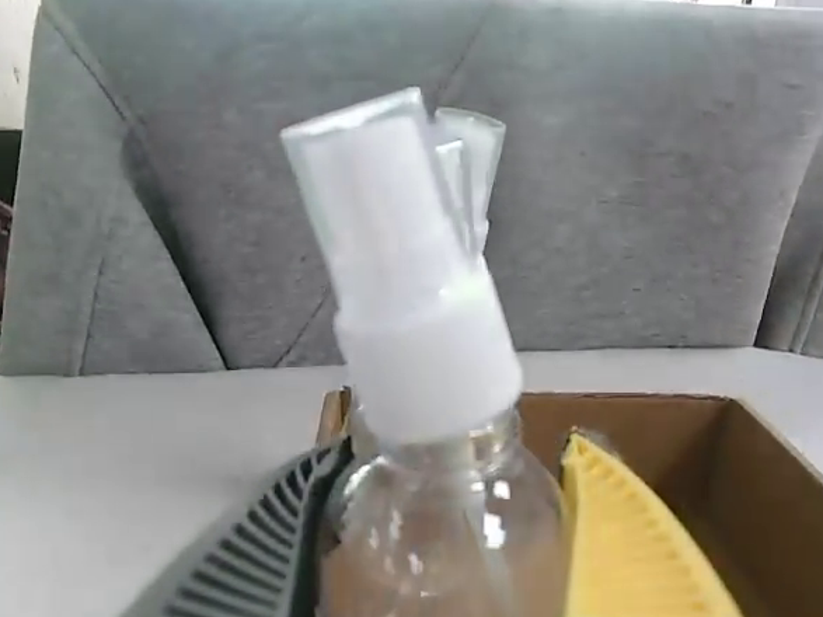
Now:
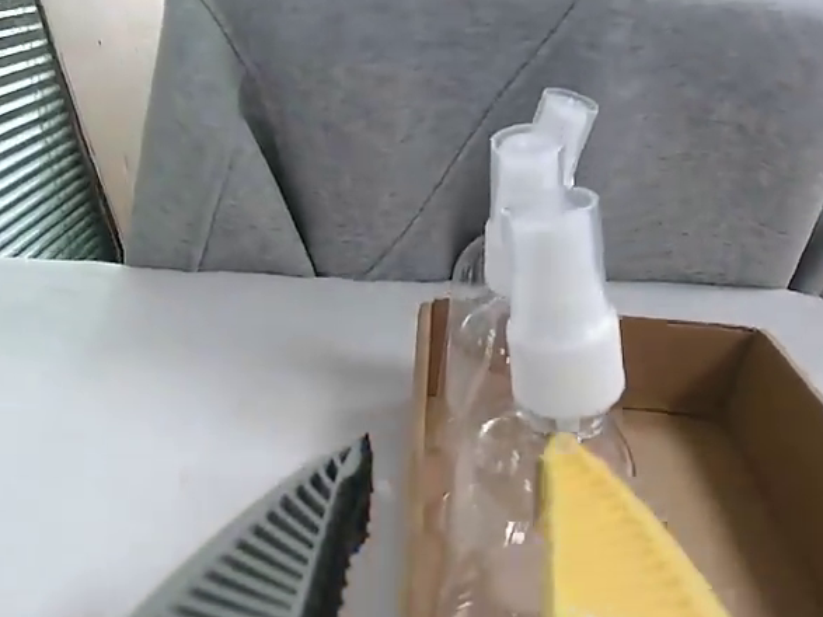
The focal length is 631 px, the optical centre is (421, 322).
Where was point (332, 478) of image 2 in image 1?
on the gripper
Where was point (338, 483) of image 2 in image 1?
on the gripper
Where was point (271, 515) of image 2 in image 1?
on the gripper
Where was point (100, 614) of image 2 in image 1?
out of view
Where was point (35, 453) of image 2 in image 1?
out of view
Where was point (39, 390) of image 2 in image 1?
out of view
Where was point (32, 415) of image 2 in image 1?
out of view
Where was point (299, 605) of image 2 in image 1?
on the gripper
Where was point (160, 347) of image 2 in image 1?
[18, 479]
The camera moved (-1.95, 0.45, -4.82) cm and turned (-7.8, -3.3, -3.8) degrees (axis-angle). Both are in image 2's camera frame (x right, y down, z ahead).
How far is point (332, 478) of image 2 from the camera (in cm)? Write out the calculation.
Same point in image 1: it moves with the camera, so can't triangulate
Depth: about 10.8 cm
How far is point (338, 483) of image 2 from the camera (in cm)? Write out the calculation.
Same point in image 1: it moves with the camera, so can't triangulate
Depth: about 10.4 cm
